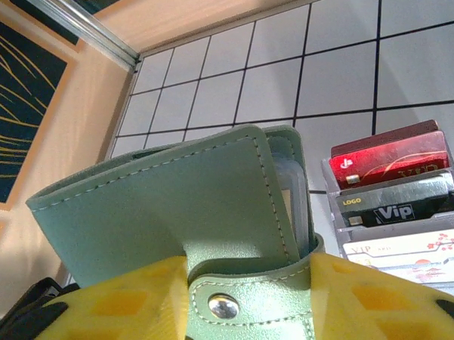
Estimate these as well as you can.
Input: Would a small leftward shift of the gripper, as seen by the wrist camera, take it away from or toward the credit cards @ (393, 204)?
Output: Away from
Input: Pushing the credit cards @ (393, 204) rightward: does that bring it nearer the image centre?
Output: No
